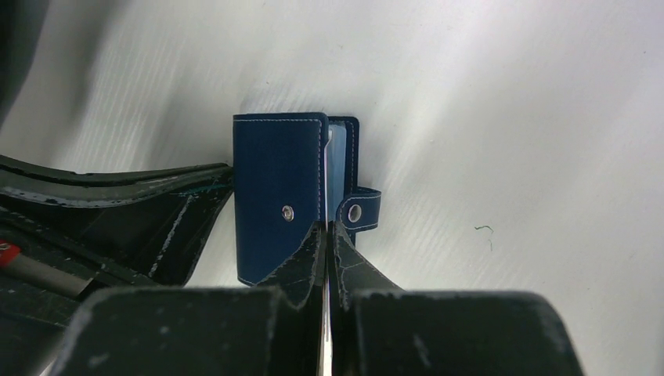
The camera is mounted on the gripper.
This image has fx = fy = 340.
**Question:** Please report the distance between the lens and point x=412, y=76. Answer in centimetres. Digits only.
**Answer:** 19.9

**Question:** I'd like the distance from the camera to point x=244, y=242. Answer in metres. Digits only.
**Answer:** 0.179

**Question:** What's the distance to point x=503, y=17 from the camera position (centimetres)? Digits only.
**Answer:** 18.8

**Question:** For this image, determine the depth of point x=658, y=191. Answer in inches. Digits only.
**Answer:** 7.5

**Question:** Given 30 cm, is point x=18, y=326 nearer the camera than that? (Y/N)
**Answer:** Y.

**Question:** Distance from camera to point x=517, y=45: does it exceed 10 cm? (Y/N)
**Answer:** Y.

